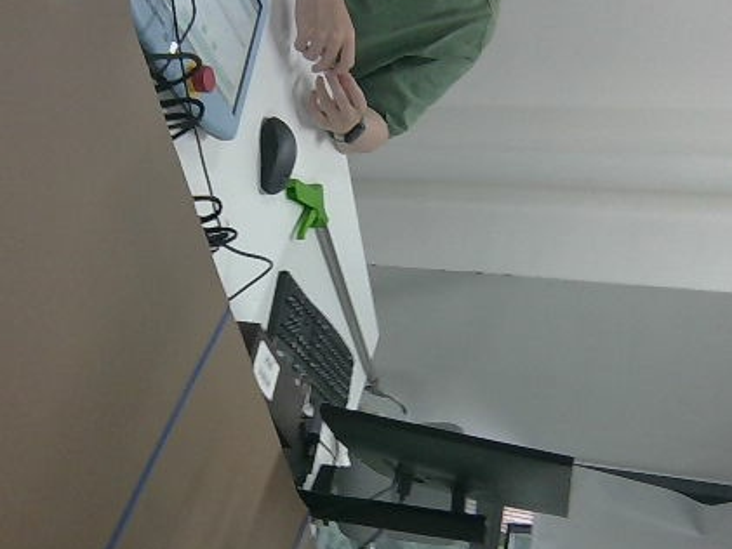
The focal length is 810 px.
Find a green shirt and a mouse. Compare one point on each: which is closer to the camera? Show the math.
Green shirt: pixel (423, 6), depth ≈ 140.3 cm
Mouse: pixel (277, 139), depth ≈ 112.8 cm
Comparison: 112.8 < 140.3
Closer: mouse
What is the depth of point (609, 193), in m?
2.49
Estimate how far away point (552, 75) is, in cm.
261.7
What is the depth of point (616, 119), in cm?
265.3
